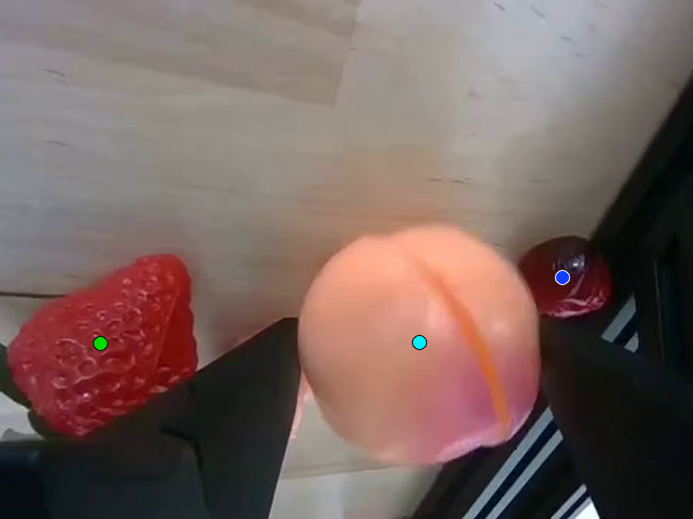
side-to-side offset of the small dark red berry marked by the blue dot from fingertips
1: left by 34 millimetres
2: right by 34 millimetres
2
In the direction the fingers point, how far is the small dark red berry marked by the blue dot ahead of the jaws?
15 millimetres
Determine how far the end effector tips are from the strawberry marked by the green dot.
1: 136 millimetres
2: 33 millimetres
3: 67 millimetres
3
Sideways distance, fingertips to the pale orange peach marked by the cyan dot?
left by 4 millimetres
